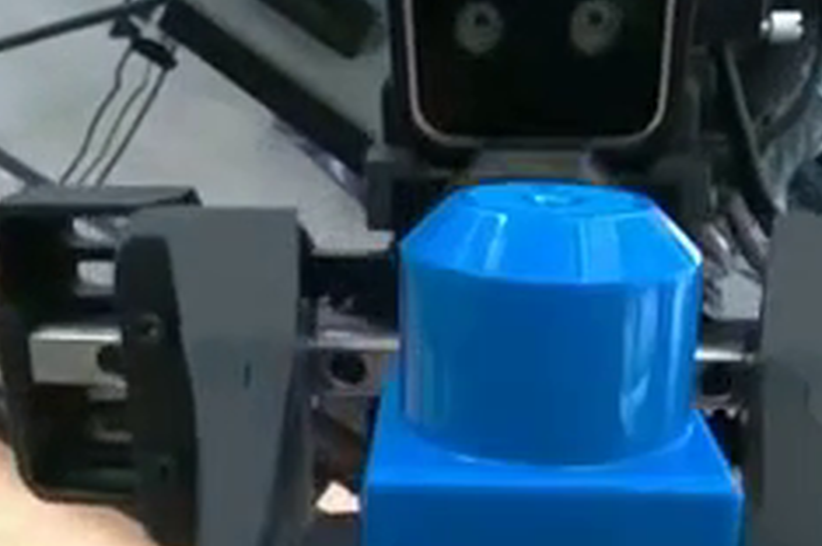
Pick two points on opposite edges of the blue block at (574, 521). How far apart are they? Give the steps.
Actual span ≈ 3.0 cm
Opposite edges: (365, 521), (736, 521)
Span in the image = 736 − 365 = 371 px
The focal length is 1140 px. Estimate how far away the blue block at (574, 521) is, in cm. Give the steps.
Depth = focal length × actual span ÷ span in the image = 1140 × 3.0 ÷ 371 = 9.2 cm
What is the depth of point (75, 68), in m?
2.92
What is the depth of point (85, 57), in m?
3.00
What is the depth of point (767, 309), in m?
0.16
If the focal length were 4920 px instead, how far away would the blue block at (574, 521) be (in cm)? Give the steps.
Depth = focal length × actual span ÷ span in the image = 4920 × 3.0 ÷ 371 = 39.8 cm
